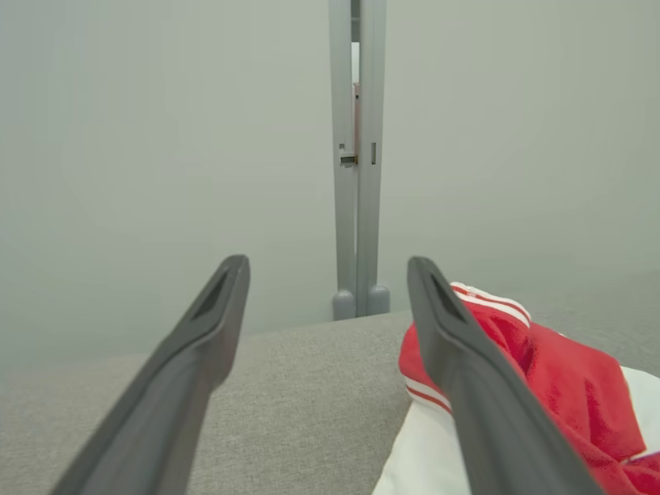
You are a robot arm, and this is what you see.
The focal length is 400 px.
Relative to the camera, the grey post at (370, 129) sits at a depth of 614 mm.
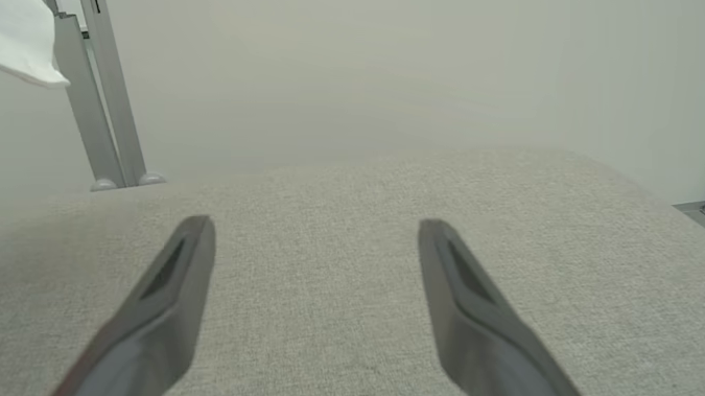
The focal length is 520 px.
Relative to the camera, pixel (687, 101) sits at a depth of 853 mm.
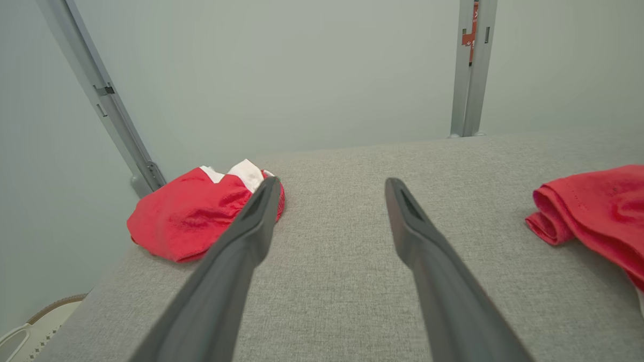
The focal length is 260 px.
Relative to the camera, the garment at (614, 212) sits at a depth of 192 mm.
